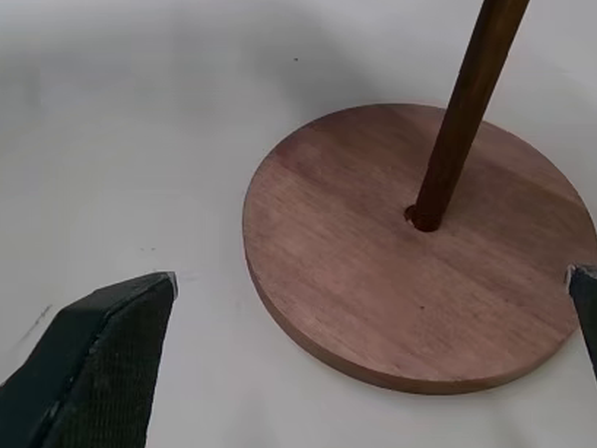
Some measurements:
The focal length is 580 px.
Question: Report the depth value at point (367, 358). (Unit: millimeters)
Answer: It's roughly 185 mm from the lens.

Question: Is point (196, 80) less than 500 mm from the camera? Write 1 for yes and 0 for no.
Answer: 1

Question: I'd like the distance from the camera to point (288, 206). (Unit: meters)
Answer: I'd say 0.227 m.

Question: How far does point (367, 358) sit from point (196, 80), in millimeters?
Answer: Close to 173 mm.

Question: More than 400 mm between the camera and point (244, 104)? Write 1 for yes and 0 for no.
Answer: 0

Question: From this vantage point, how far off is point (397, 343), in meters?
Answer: Somewhere near 0.189 m.

